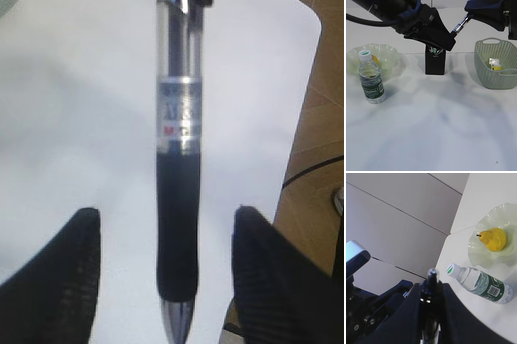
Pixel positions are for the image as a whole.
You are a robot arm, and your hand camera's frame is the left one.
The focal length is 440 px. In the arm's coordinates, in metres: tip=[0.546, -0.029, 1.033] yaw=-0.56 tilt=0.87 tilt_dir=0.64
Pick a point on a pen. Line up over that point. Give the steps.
Pen: at (178, 191)
Where the gripper would land: (167, 238)
Gap right in the image ≈ -0.008 m (as if seen from straight overhead; perspective puts the point's pixel right of the landing spot)
Gap up in the image ≈ 0.007 m
Image right, in the arm's axes = (cos(yaw), sin(yaw)) = (cos(-0.56), sin(-0.56)) = (0.847, -0.531)
Image up, in the arm's axes = (-sin(yaw), cos(yaw)) = (0.531, 0.847)
Move = gap right × image right + gap up × image up = -0.008 × (0.847, -0.531) + 0.007 × (0.531, 0.847) = (-0.003, 0.010) m
New position = tip + move = (0.546, -0.029) + (-0.003, 0.010) = (0.543, -0.019) m
Distance to move = √((-0.003)² + 0.010²) = 0.010 m
Lined up before the move (within 0.02 m)? 0.010 < 0.02, so yes
